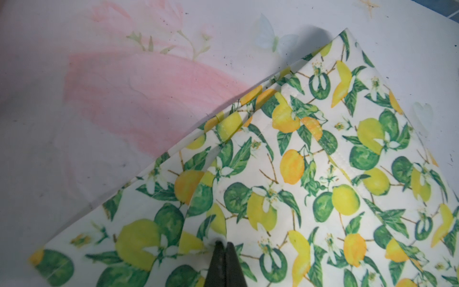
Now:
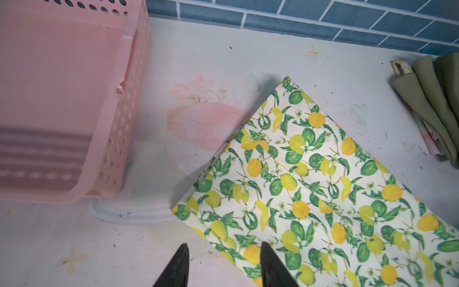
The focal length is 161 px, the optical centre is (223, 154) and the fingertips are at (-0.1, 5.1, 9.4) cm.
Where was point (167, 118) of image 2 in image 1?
[68, 75]
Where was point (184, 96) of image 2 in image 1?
[118, 32]
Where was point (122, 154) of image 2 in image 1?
out of view
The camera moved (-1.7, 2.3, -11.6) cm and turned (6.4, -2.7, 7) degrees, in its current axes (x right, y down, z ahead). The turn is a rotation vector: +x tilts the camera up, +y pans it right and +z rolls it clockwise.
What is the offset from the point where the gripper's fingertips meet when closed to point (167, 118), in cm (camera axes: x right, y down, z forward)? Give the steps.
Match in image 1: (68, 75)
Lens distortion: small
With the camera's turn undone = (68, 75) rotated by (-6.4, 2.7, -7) degrees = (81, 116)
Shift in x = 81 - 167 = -86 px
Pixels from centre = 81 - 223 = -142 px
Depth = (focal length * move right - pixels from centre * move ahead) / shift = (161 * (-1.7) - (-142) * (-11.6)) / (-86) = (-273.7 - 1647.2) / (-86) = -1920.9 / (-86) = 22.3 cm
Right of the camera ≈ -7.8 cm
Down from the camera ≈ -4.7 cm
Offset = (right, down, depth) - fingertips = (-7.8, -4.7, 22.3) - (-0.1, 5.1, 9.4) = (-7.7, -9.8, 12.9) cm
Would closing now pinch that exact spot? no
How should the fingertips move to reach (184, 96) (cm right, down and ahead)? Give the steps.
Match in image 1: (118, 32)
Lens distortion: small
With the camera's turn undone = (118, 32) rotated by (-6.4, 2.7, -7) degrees = (124, 73)
Shift in x = 124 - 184 = -60 px
Pixels from centre = 124 - 223 = -99 px
Depth = (focal length * move right - pixels from centre * move ahead) / shift = (161 * (-1.7) - (-99) * (-11.6)) / (-60) = (-273.7 - 1148.4) / (-60) = -1422.1 / (-60) = 23.7 cm
Right of the camera ≈ -5.8 cm
Down from the camera ≈ -8.0 cm
Offset = (right, down, depth) - fingertips = (-5.8, -8.0, 23.7) - (-0.1, 5.1, 9.4) = (-5.7, -13.1, 14.3) cm
Would closing now pinch that exact spot? no
